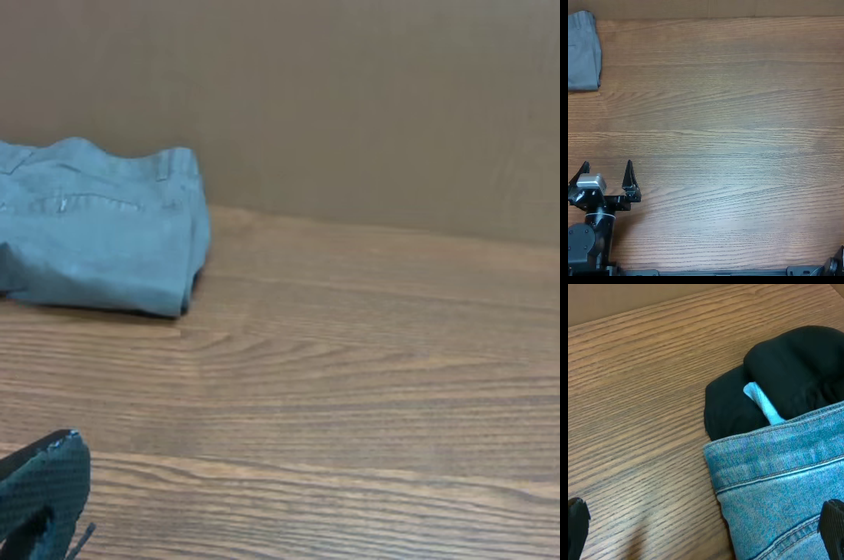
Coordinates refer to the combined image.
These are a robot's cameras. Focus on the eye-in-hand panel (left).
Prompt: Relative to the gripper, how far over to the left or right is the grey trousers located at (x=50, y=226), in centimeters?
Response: Left by 23.4 cm

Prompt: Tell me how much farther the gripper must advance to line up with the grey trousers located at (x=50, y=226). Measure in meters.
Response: 0.324 m

